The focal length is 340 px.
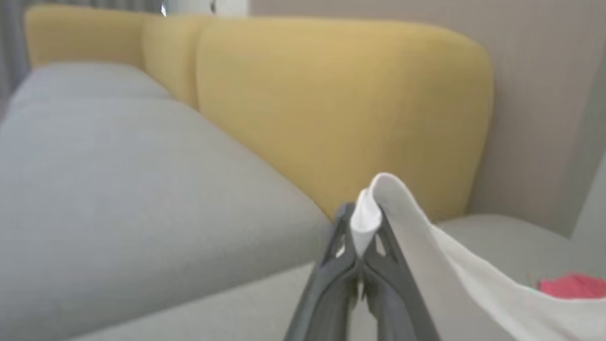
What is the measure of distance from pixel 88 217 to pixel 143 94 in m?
1.09

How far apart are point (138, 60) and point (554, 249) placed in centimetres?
259.2

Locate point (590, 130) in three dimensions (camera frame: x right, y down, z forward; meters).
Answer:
(0.563, -0.083, 0.576)

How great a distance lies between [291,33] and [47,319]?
699mm

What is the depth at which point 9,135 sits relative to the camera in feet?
2.91

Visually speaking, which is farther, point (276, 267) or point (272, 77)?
point (272, 77)

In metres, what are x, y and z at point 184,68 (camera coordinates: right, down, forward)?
(-0.495, -0.433, 1.531)

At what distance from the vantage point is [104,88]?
4.986 ft

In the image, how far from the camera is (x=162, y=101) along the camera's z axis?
4.355 feet

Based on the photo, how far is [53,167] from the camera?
67.6 cm

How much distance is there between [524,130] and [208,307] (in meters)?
0.64

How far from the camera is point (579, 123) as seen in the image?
535 mm

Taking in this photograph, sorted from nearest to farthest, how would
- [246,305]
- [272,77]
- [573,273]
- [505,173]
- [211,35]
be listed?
[246,305], [573,273], [505,173], [272,77], [211,35]

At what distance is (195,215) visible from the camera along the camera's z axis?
1.812 feet

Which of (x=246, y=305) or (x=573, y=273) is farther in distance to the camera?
(x=573, y=273)

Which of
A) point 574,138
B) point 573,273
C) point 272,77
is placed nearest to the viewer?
point 573,273

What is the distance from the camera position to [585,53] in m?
0.51

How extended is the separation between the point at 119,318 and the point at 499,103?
0.75 m

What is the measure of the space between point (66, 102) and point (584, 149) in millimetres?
1461

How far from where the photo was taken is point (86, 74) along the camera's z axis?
1.79 m

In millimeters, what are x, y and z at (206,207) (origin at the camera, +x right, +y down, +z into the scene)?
(-153, 61, 572)

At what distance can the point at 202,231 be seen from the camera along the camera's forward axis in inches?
20.54

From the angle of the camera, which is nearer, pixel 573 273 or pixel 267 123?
pixel 573 273
